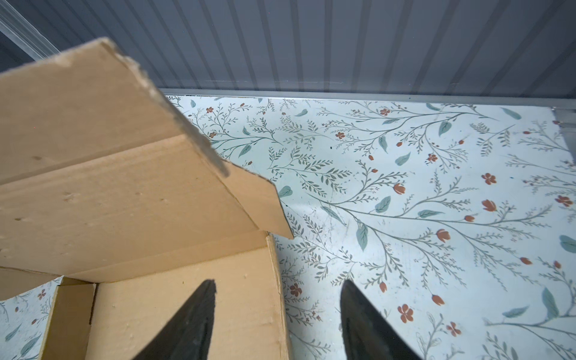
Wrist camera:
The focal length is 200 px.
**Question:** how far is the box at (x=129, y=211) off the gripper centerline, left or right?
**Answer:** left 11.9 cm

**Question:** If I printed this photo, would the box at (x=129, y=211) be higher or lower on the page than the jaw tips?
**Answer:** higher

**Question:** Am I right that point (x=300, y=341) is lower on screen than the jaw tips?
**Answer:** yes

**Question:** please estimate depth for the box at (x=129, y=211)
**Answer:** around 16.6 cm

